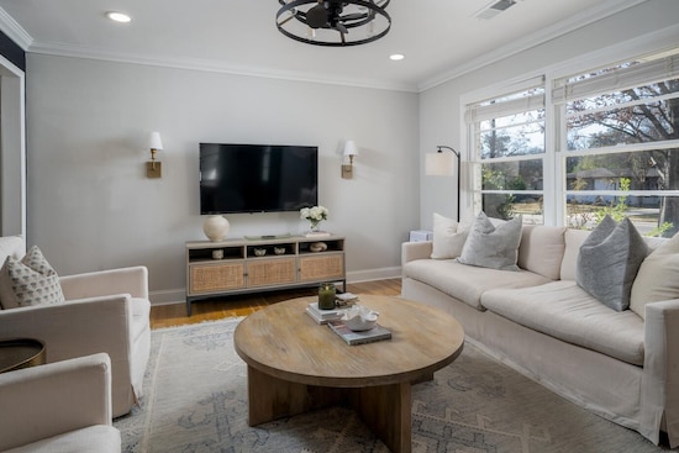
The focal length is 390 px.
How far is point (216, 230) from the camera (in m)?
3.939
